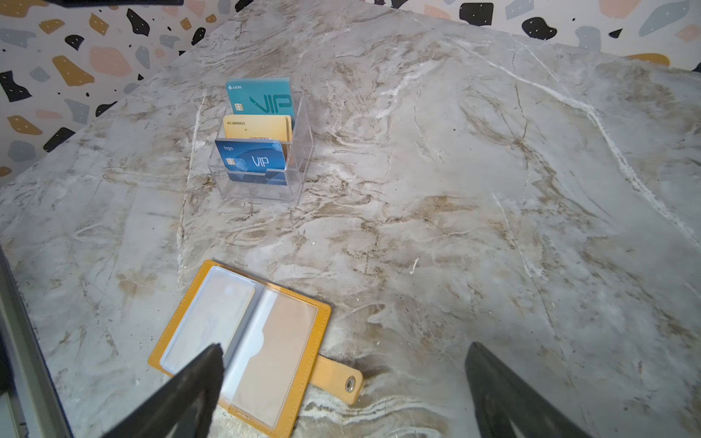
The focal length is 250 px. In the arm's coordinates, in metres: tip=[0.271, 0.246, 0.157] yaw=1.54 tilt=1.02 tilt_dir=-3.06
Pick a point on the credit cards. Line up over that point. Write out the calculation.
Credit cards: at (258, 128)
Spot straight below the gripper: (371, 366)
Error right in the image ~ -0.117 m
Error up in the image ~ 0.233 m
Image right, in the arm's axes = (cos(yaw), sin(yaw)) = (cos(1.54), sin(1.54)) = (0.031, 1.000)
Image up, in the arm's axes = (-sin(yaw), cos(yaw)) = (-1.000, 0.031)
Move = error right * image right + error up * image up = -0.117 * (0.031, 1.000) + 0.233 * (-1.000, 0.031) = (-0.237, -0.110) m
New position = tip + move = (0.271, 0.246) + (-0.237, -0.110) = (0.034, 0.136) m
Length of the move = sqrt((-0.237)**2 + (-0.110)**2) = 0.261 m
Already lined up (within 0.02 m)? 0.261 >= 0.02, so no
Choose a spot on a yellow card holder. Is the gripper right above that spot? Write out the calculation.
Yellow card holder: at (280, 342)
Spot straight below the gripper: (371, 366)
Error right in the image ~ -0.082 m
Error up in the image ~ 0.018 m
Image right, in the arm's axes = (cos(yaw), sin(yaw)) = (cos(1.54), sin(1.54)) = (0.031, 1.000)
Image up, in the arm's axes = (-sin(yaw), cos(yaw)) = (-1.000, 0.031)
Move = error right * image right + error up * image up = -0.082 * (0.031, 1.000) + 0.018 * (-1.000, 0.031) = (-0.021, -0.081) m
New position = tip + move = (0.271, 0.246) + (-0.021, -0.081) = (0.250, 0.165) m
Length of the move = sqrt((-0.021)**2 + (-0.081)**2) = 0.084 m
Lined up (within 0.02 m)? 0.084 >= 0.02, so no
